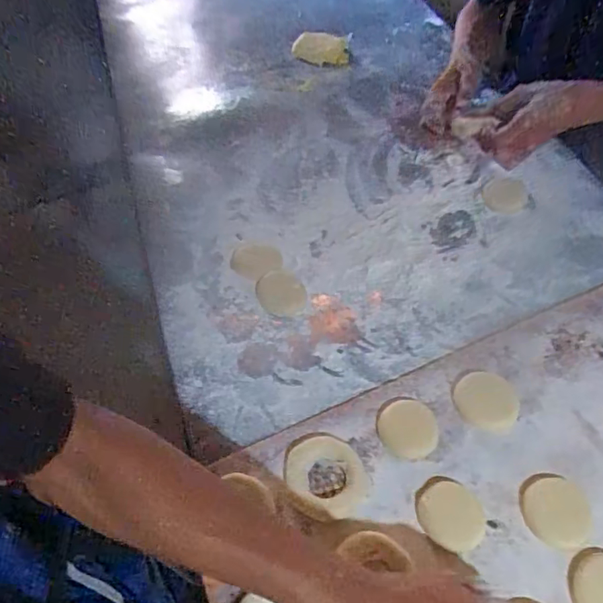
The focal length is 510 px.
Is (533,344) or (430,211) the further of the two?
(430,211)

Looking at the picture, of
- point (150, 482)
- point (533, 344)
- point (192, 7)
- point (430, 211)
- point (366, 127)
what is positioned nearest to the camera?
point (150, 482)

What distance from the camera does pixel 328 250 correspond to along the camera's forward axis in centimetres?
67.1

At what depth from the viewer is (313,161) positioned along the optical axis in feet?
2.574

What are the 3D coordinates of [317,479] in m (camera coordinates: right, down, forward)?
(0.015, 0.172, 0.491)

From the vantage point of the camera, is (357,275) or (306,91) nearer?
(357,275)

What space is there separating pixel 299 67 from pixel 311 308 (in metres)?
0.595

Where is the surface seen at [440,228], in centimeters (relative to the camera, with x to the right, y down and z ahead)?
(19.0, -10.0, 69.4)

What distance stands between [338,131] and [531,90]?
11.75 inches

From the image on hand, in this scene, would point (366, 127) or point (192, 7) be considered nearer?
point (366, 127)

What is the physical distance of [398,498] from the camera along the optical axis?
48.0 cm

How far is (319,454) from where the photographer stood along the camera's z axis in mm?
502

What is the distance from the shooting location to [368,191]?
2.392 feet

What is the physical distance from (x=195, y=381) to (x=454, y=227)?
0.401m

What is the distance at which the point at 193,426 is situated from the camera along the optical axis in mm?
531

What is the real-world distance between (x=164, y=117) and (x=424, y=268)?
1.830 ft

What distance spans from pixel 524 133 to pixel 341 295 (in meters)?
0.301

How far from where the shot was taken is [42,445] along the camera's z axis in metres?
0.334

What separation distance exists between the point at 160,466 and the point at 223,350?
23.0cm

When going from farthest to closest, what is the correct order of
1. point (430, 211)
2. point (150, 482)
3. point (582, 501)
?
point (430, 211), point (582, 501), point (150, 482)

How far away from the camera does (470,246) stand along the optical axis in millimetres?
677

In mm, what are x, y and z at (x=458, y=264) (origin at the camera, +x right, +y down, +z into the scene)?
(204, -48, 657)

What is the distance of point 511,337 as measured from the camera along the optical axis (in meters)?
0.587
